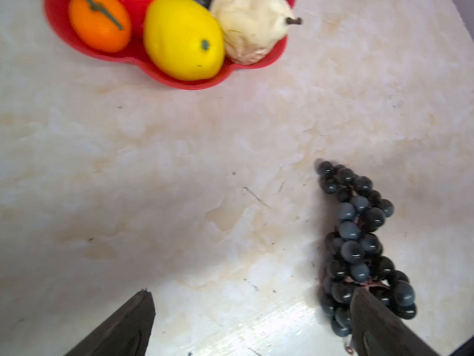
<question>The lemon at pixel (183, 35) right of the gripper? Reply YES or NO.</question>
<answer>NO</answer>
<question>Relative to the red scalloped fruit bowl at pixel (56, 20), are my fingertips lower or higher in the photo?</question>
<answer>lower</answer>
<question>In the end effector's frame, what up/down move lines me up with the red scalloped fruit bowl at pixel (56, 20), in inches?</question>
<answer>4.7 in up</answer>
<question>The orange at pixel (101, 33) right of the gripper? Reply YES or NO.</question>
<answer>NO</answer>
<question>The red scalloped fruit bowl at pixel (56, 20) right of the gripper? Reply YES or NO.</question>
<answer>NO</answer>
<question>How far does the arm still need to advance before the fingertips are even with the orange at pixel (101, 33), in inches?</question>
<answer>roughly 5.7 in</answer>
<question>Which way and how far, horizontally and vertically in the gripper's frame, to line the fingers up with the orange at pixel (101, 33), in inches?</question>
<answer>4.7 in left / 4.4 in up</answer>
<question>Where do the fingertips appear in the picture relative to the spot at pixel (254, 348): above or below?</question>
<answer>above</answer>
